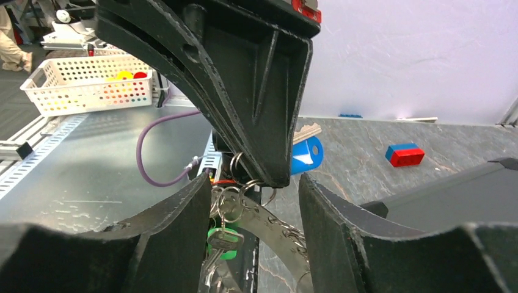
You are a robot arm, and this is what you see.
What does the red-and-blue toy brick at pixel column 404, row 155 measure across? roughly 4.6 cm
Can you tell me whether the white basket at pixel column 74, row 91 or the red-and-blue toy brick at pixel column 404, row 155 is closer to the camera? the red-and-blue toy brick
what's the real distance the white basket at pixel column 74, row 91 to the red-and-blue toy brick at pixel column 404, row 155 roughly 79.3 cm
